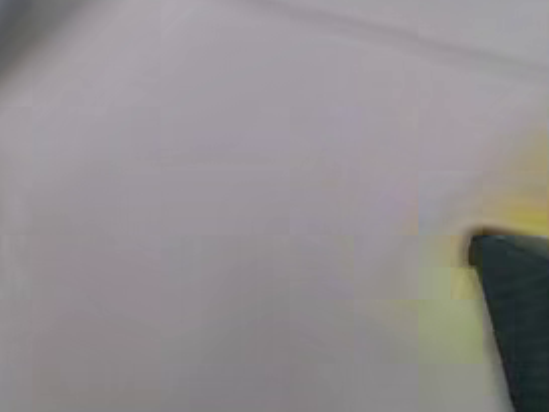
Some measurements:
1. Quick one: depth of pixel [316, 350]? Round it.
approx. 7 inches
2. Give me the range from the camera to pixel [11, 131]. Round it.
approx. 9 inches
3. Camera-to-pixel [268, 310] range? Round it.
approx. 7 inches
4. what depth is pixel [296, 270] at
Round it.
approx. 7 inches
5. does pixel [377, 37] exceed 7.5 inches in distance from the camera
yes
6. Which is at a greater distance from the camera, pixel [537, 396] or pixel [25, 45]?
pixel [25, 45]
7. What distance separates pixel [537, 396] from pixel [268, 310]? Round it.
approx. 4 inches
